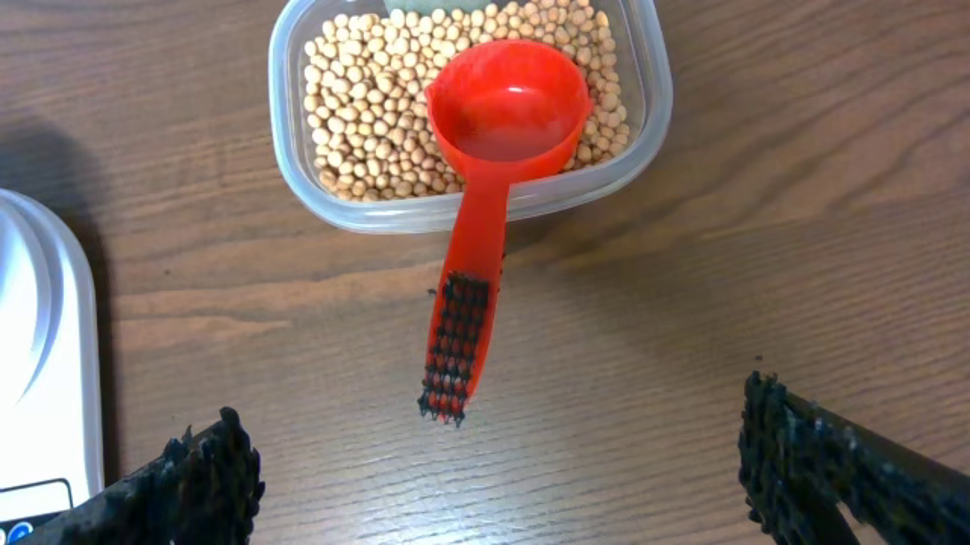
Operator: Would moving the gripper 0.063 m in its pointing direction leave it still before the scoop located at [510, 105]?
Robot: yes
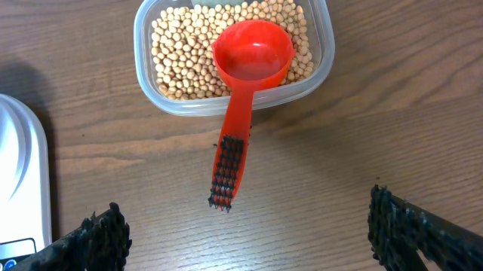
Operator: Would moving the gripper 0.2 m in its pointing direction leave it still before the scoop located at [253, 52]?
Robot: no
